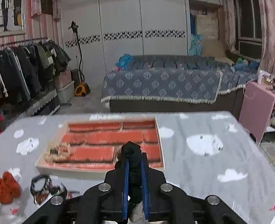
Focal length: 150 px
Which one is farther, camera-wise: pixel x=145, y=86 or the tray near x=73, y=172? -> pixel x=145, y=86
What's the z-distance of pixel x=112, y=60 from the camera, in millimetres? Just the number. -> 3368
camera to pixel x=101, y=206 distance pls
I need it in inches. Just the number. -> 2.4
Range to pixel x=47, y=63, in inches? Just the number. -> 75.3
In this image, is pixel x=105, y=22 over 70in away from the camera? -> Yes
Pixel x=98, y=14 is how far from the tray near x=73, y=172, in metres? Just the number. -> 3.570
